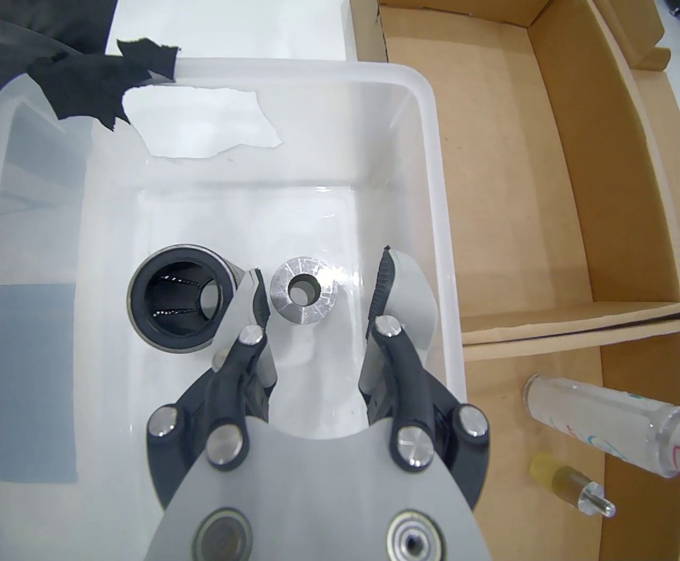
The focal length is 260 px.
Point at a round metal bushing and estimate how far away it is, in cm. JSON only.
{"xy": [303, 289], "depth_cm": 14.9}
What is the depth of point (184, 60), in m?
0.101
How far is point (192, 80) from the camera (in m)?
0.107
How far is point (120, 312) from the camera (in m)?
0.176
